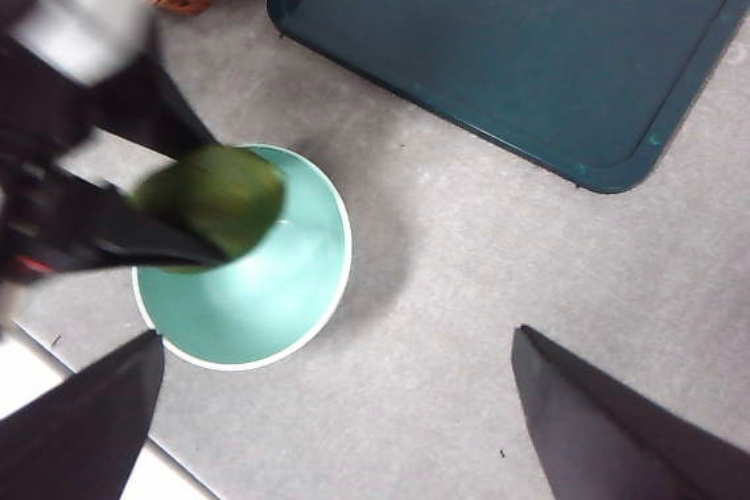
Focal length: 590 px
Query: Please report the distance between the fingertips and the dark tray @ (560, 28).
Result: The distance from the fingertips to the dark tray is 308 mm.
Query: From the tips of the fingers, how far is it to the teal ceramic bowl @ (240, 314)?
Result: Straight-line range from the fingertips to the teal ceramic bowl: 233 mm.
